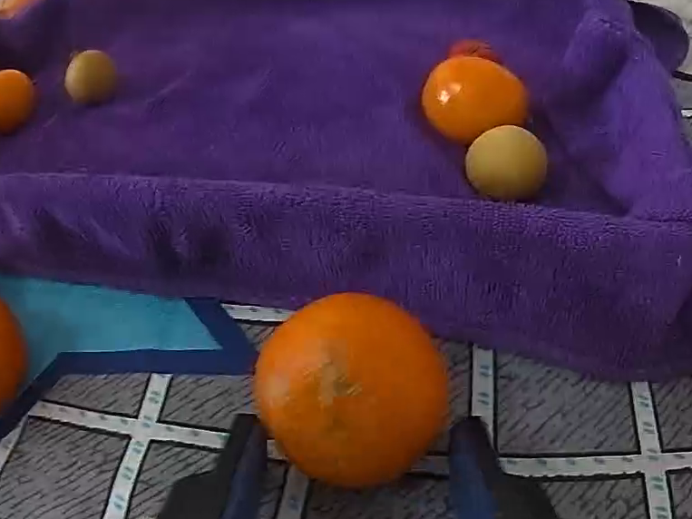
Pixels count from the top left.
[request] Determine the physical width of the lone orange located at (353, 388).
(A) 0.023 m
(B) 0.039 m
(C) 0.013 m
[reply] (B) 0.039 m
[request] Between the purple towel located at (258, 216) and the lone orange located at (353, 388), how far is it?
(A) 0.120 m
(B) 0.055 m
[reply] (B) 0.055 m
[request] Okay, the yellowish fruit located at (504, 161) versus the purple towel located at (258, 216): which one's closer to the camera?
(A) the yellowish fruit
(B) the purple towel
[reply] (B) the purple towel
